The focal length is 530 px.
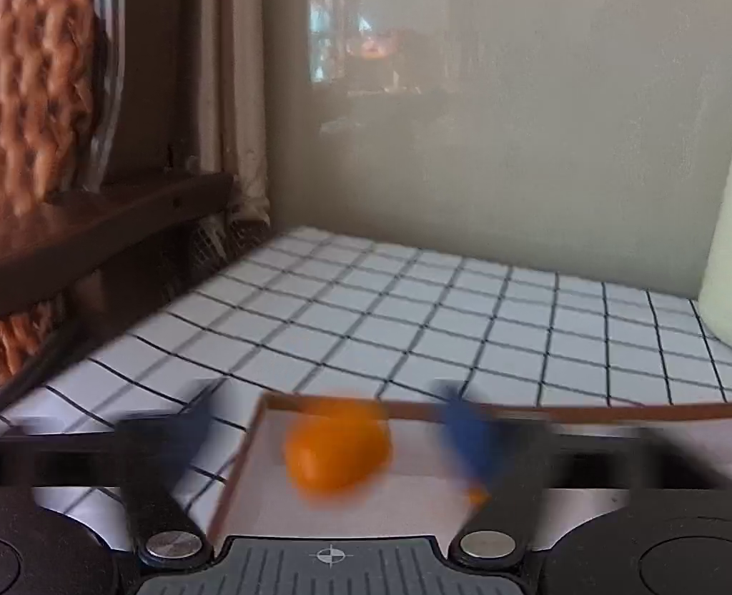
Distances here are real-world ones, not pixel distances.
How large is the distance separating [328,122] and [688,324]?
43.3 cm

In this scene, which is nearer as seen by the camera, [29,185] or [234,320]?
[234,320]

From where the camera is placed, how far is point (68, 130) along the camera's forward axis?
17.62 inches

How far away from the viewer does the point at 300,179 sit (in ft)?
2.043

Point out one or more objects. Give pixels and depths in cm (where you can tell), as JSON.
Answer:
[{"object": "shallow brown-rimmed tray", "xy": [547, 406]}, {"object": "tiled counter", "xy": [404, 297], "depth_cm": 45.1}]

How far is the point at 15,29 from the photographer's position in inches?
18.12

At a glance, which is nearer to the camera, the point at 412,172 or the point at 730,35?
the point at 730,35

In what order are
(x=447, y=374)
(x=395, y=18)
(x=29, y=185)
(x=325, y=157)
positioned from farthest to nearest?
(x=325, y=157)
(x=395, y=18)
(x=29, y=185)
(x=447, y=374)

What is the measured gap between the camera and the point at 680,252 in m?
0.484

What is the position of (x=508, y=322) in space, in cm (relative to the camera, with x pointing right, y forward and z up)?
(11.4, 41.7, -2.0)

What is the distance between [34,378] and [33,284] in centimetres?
13.0

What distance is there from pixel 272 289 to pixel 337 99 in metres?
0.248

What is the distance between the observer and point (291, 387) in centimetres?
33.0

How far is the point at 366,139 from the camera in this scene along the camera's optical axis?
0.573 m

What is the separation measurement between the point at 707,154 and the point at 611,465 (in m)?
0.493

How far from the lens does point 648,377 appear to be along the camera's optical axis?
34.8 cm

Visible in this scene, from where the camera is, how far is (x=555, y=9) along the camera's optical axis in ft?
1.460

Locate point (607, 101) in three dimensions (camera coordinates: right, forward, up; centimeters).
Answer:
(24.0, 46.1, 18.7)
